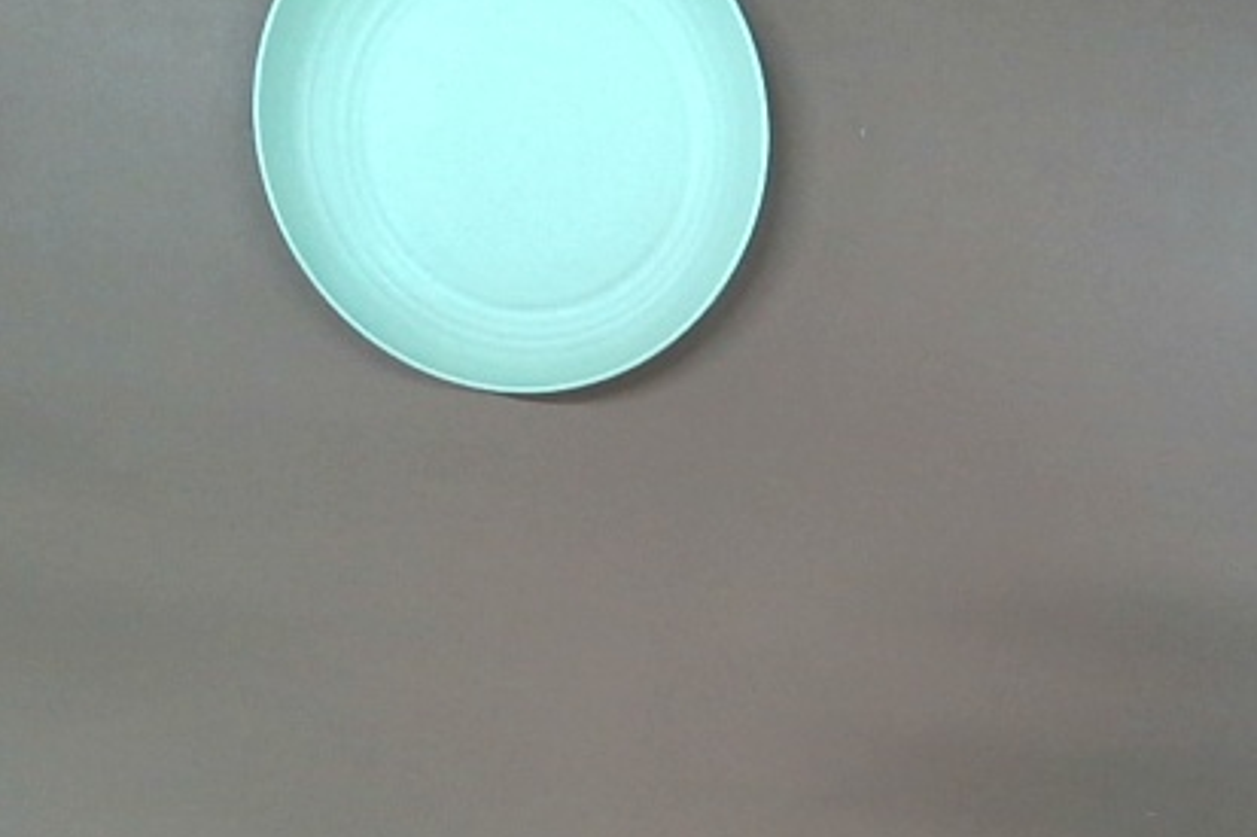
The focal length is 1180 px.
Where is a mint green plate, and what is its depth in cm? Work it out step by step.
Position in the image: (515, 105)
Opposite edges: (254, 121), (765, 121)
Size in the image = 765 - 254 = 511 px
Actual size ≈ 22.6 cm
Depth = focal length * actual size / size in the image = 1180 * 22.6 / 511 = 52.2 cm
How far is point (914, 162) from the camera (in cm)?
54.3
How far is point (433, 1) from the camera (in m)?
0.519
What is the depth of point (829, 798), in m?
0.623
